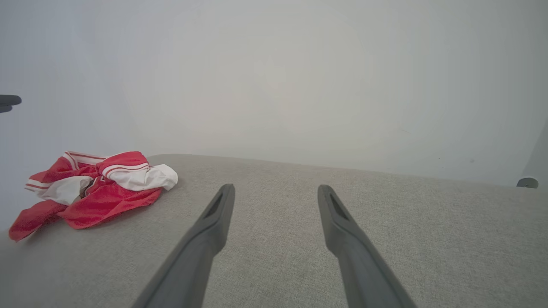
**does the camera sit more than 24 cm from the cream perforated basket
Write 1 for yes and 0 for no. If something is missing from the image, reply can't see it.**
can't see it

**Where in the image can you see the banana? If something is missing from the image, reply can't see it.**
can't see it

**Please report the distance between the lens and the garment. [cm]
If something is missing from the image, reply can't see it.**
approximately 33.3 cm

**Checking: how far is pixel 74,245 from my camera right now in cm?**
approximately 28.1 cm

